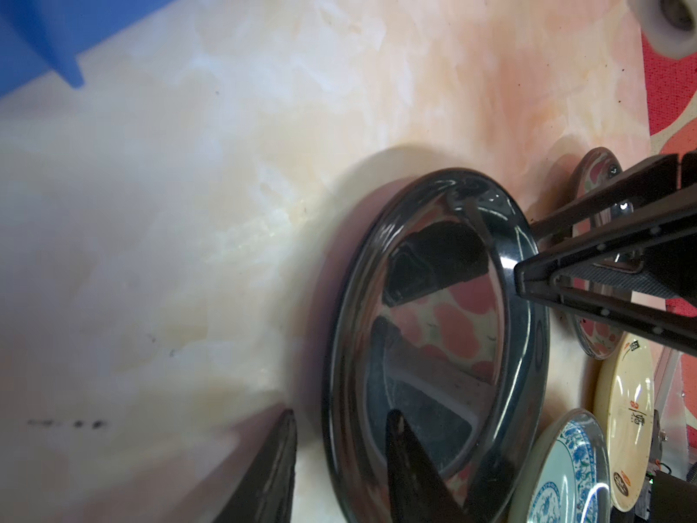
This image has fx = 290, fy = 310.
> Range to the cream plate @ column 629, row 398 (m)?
0.318 m
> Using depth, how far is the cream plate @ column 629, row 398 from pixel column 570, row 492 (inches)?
6.2 in
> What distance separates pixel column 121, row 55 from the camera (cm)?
7.1 cm
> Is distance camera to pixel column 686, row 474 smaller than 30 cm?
no
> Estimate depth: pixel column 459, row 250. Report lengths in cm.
13.6 cm
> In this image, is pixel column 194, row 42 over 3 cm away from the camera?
yes
